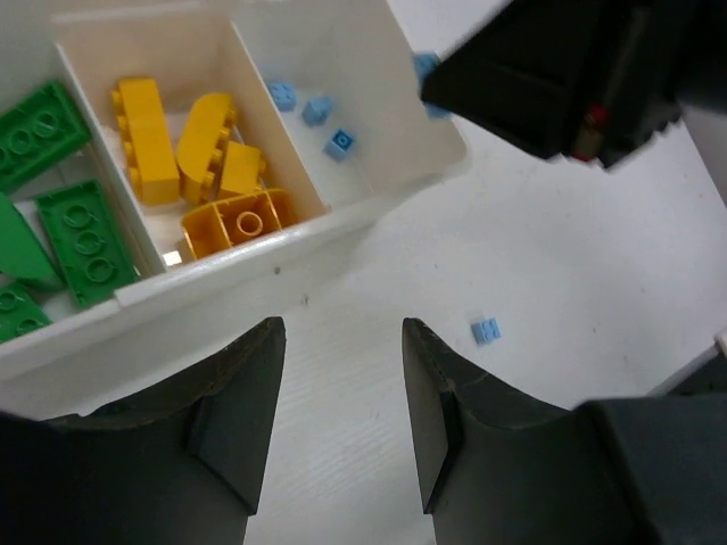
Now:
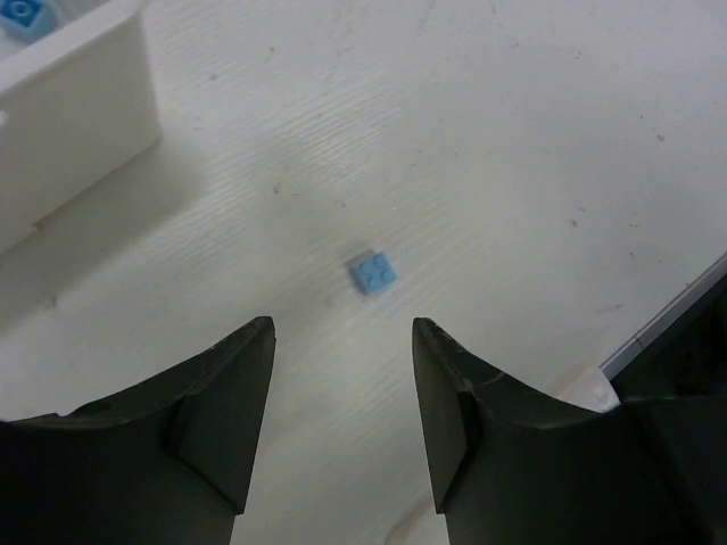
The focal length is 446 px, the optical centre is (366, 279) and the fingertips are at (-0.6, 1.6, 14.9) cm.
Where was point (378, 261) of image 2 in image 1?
[492, 323]
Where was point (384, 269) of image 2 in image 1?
[495, 329]
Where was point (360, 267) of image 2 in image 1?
[482, 324]
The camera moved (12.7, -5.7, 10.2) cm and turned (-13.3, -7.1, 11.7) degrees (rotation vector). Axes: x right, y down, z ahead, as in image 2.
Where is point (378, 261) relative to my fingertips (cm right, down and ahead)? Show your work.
Match in image 1: (492, 323)
Lens distortion: small
Without the rotation = (492, 323) rotated by (13.3, 7.1, -11.7) degrees = (552, 185)
Parallax in x = 552 − 378 = 174 px
Pixels from centre = 552 − 366 = 186 px
Depth = (focal length × move right − pixels from centre × move ahead) / parallax = (446 × 12.7 − 186 × 10.2) / 174 = (5664.2 − 1897.2) / 174 = 3767 / 174 = 21.6 cm
Right of the camera = (x − centre x) × depth / focal length = (378 − 366) × 21.6 / 446 = 0.6 cm
Down from the camera = (y − centre y) × depth / focal length = (261 − 279) × 21.6 / 446 = -0.9 cm
From the fingertips = (right, down, depth) − fingertips = (0.6, -0.9, 21.6) − (-0.6, 1.6, 14.9) = (1.2, -2.5, 6.7) cm
Between the fingers? no
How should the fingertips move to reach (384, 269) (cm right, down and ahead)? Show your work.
Match in image 1: (495, 329)
Lens distortion: small
Without the rotation = (495, 329) rotated by (13.3, 7.1, -11.7) degrees = (556, 191)
Parallax in x = 556 − 384 = 172 px
Pixels from centre = 556 − 366 = 190 px
Depth = (focal length × move right − pixels from centre × move ahead) / parallax = (446 × 12.7 − 190 × 10.2) / 172 = (5664.2 − 1938) / 172 = 3726.2 / 172 = 21.7 cm
Right of the camera = (x − centre x) × depth / focal length = (384 − 366) × 21.7 / 446 = 0.9 cm
Down from the camera = (y − centre y) × depth / focal length = (269 − 279) × 21.7 / 446 = -0.5 cm
From the fingertips = (right, down, depth) − fingertips = (0.9, -0.5, 21.7) − (-0.6, 1.6, 14.9) = (1.5, -2.1, 6.8) cm
Between the fingers? no
